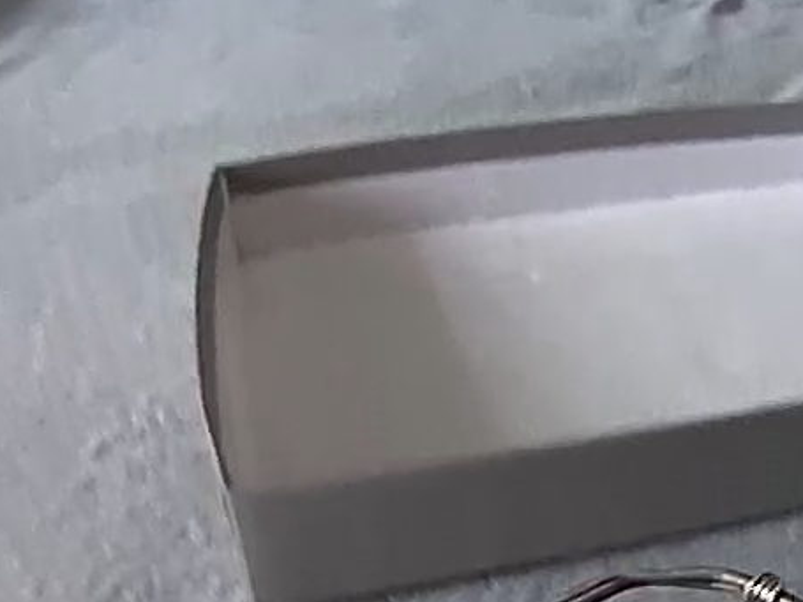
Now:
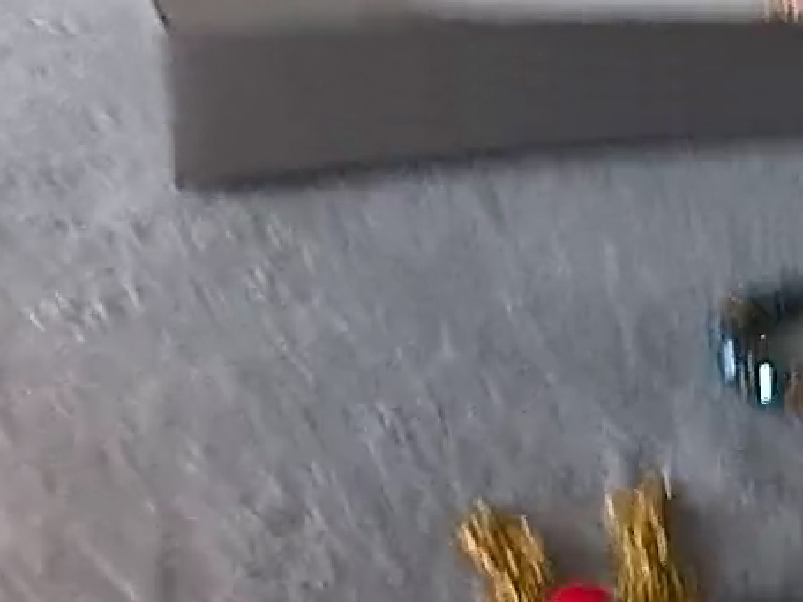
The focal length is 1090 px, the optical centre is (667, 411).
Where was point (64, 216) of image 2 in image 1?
out of view
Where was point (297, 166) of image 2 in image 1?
[366, 587]
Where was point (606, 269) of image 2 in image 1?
out of view
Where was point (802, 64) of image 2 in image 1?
out of view
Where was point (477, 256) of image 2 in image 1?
out of view
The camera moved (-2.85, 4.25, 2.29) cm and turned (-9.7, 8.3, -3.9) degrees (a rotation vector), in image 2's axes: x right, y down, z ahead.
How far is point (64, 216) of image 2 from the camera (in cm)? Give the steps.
In image 1: out of view, so can't triangulate
Depth ≈ 18.6 cm
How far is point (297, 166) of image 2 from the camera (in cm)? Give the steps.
In image 1: (366, 587)
Lens distortion: too large to triangulate
Depth ≈ 20.2 cm
